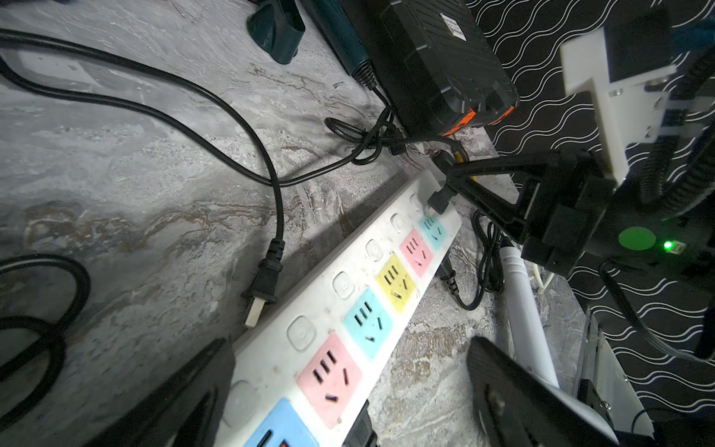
What's the distance between the gripper's fingertips and the plug near x=261, y=291? In inches, please.
3.1 inches.
How far are the tips of the gripper jaws from the white power strip near x=311, y=359? In inches, please.
2.2 inches.
